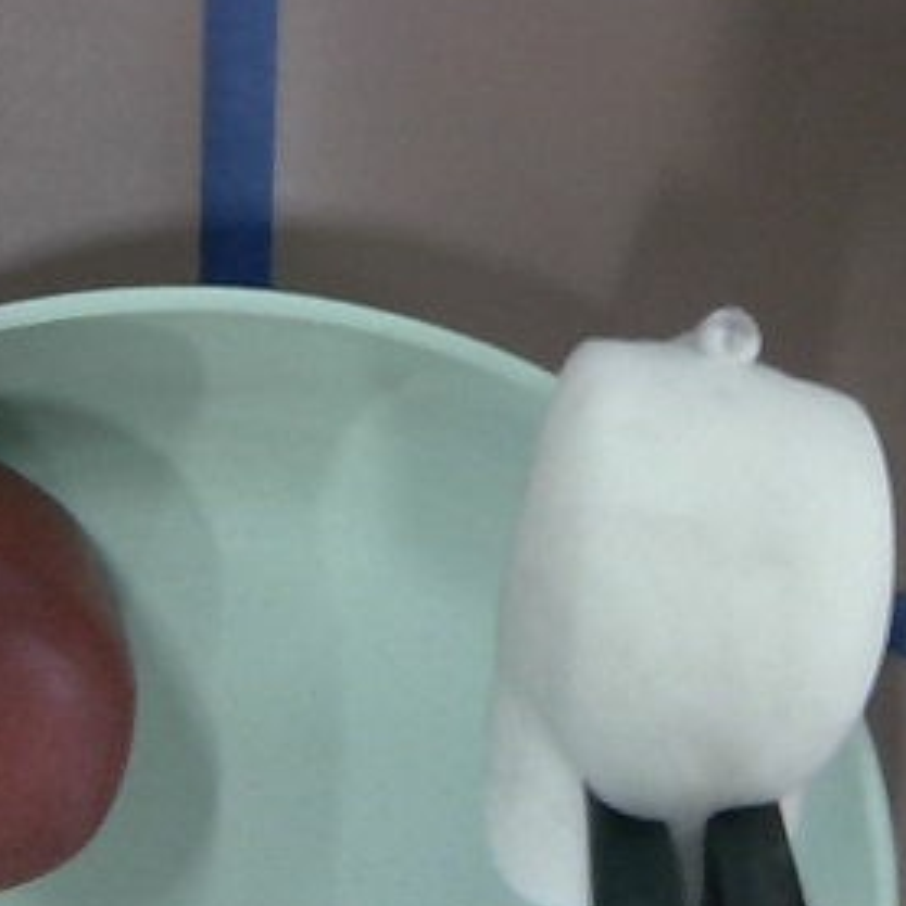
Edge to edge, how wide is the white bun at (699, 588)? approximately 40mm
